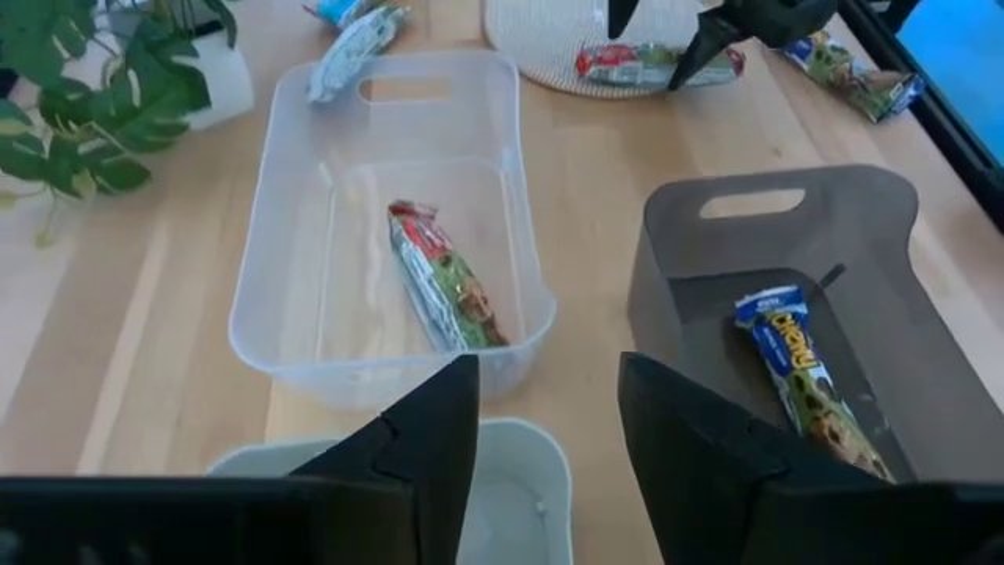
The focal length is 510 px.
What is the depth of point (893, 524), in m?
0.045
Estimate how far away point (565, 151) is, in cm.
37.4
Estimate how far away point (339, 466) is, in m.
0.061
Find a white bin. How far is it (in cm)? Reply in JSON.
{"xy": [518, 520], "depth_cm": 24.5}
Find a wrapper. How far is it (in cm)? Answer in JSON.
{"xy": [444, 287], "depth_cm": 28.4}
